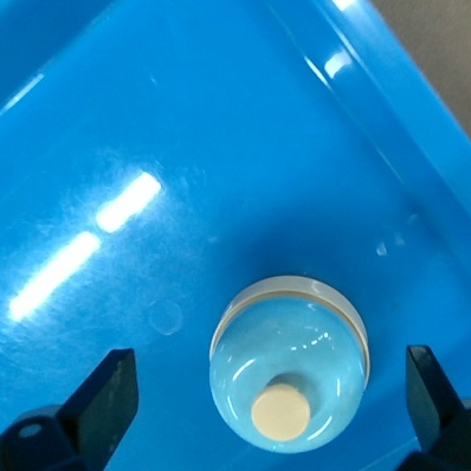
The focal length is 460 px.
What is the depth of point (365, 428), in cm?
19.6
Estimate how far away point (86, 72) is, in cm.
17.9
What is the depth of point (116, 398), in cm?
13.2
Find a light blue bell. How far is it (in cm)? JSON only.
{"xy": [288, 361], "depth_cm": 15.7}
